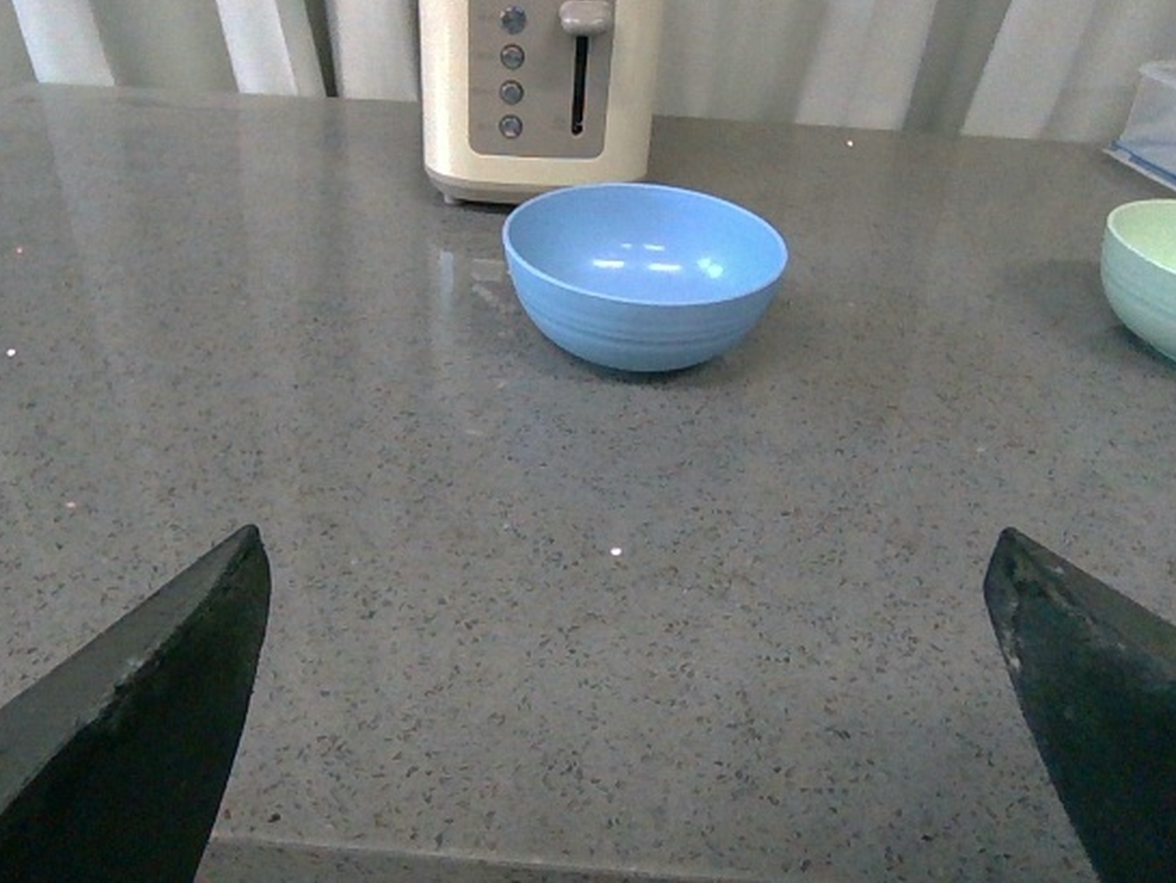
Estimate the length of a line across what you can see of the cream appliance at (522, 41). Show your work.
True span ≈ 14.2 cm
Edges: (421, 41), (659, 41)
Span in pixels = 659 - 421 = 238 px
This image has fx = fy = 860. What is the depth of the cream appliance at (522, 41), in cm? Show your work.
Depth = focal length × true span / span in pixels = 860 × 14.2 / 238 = 51.3 cm
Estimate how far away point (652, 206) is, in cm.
46.6
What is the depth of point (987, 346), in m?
0.445
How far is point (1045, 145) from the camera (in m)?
0.761
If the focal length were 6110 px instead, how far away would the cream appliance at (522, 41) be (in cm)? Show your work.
Depth = focal length × true span / span in pixels = 6110 × 14.2 / 238 = 364.5 cm
